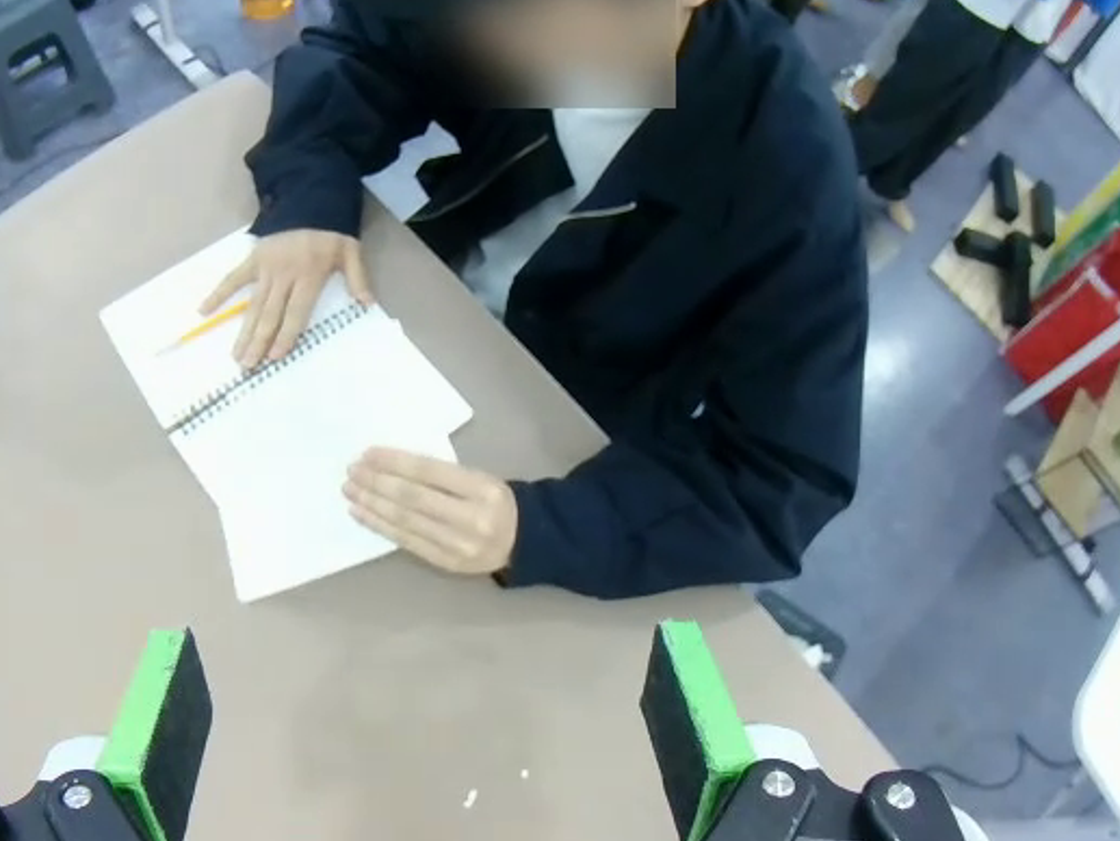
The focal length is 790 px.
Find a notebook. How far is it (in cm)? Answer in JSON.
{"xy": [269, 438], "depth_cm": 61.5}
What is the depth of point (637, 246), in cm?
60.8
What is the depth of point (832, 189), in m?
0.493
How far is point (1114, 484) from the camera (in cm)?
134.9
